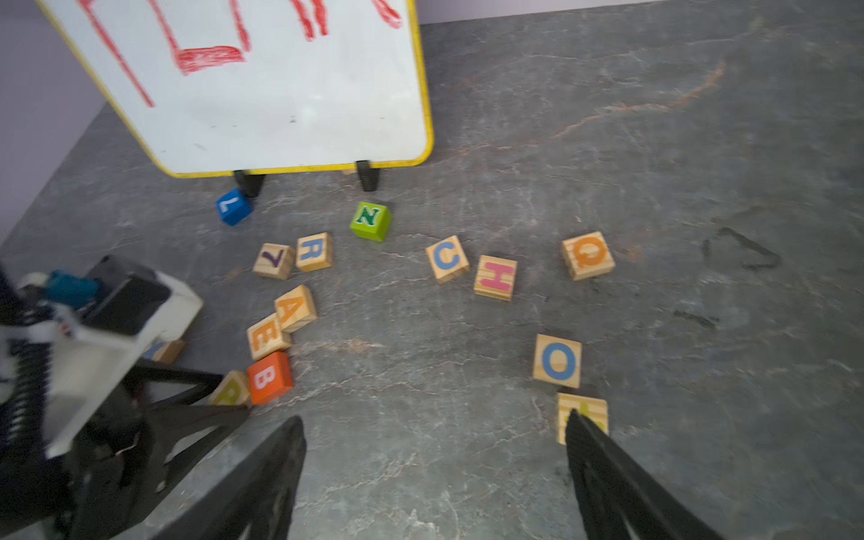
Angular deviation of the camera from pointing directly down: 25°
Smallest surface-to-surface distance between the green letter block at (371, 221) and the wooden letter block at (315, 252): 2.8 cm
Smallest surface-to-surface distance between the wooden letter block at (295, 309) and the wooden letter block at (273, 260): 2.3 cm
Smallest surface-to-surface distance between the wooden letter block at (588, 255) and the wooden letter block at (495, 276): 3.8 cm
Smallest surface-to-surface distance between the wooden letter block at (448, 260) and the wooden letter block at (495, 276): 0.9 cm
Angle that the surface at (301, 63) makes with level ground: 67°
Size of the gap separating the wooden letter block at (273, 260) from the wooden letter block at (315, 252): 0.9 cm
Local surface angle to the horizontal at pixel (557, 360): 1°
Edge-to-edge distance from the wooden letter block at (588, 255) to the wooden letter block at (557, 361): 4.7 cm
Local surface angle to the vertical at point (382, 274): 90°
